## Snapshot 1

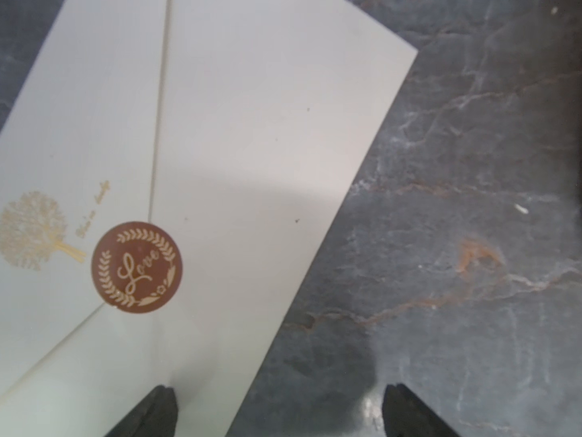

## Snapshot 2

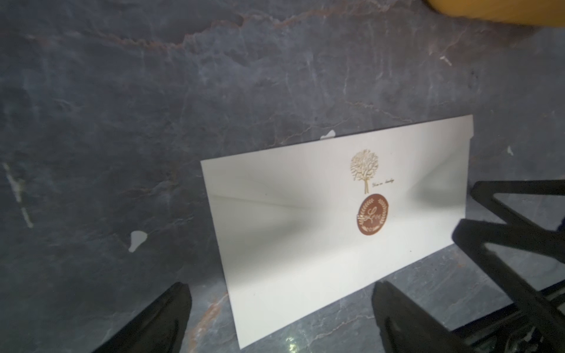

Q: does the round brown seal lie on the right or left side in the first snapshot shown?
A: Left
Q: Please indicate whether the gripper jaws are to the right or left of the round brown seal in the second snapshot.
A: Left
